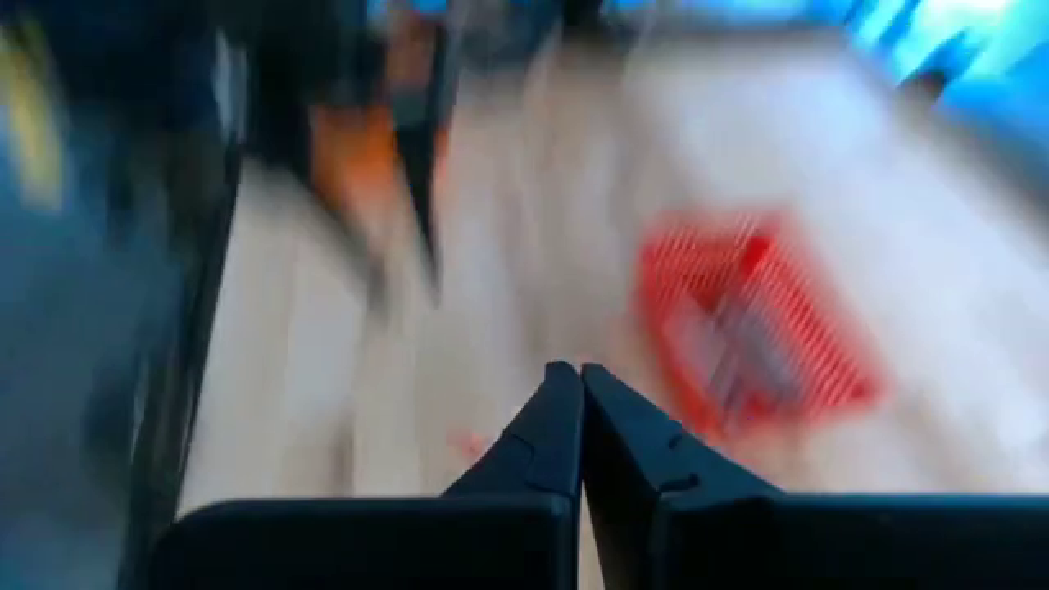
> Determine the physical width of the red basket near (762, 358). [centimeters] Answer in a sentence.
Measured across, the red basket near (762, 358) comes to 11.8 centimeters.
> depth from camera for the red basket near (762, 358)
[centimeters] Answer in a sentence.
The red basket near (762, 358) is at a depth of 35.9 centimeters.
